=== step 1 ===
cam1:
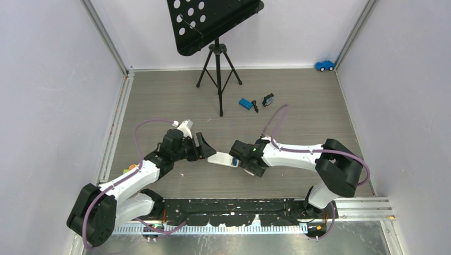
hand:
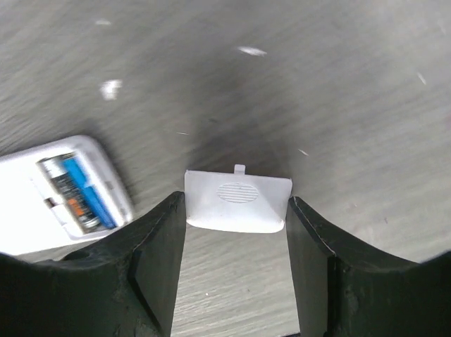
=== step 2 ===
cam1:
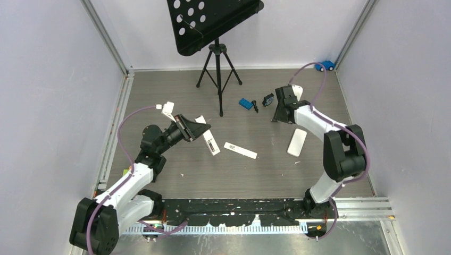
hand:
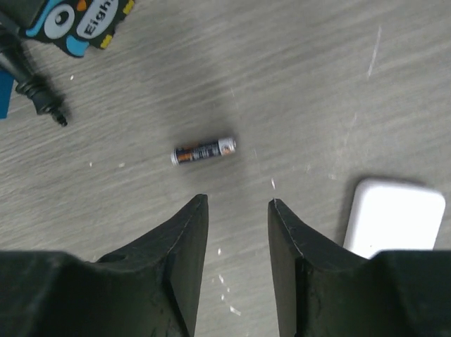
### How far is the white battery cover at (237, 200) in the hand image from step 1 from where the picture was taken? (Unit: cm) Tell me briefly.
Depth: 14.1 centimetres.

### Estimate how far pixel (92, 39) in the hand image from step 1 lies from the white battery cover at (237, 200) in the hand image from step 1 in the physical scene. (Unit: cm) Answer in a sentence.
They're about 9.3 centimetres apart.

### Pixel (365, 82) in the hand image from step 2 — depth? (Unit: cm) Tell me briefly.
18.5 centimetres.

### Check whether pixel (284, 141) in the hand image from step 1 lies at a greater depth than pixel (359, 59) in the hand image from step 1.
Yes

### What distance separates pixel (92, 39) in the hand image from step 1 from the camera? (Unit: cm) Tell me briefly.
Estimated at 13.1 centimetres.

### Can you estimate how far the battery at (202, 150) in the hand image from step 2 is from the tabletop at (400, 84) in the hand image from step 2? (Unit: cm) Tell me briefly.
Looks like 13.0 centimetres.

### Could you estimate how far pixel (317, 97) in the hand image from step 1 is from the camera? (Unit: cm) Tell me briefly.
Around 12.9 centimetres.

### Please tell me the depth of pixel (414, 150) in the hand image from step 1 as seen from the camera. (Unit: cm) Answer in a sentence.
Pixel (414, 150) in the hand image from step 1 sits about 13.3 centimetres away.

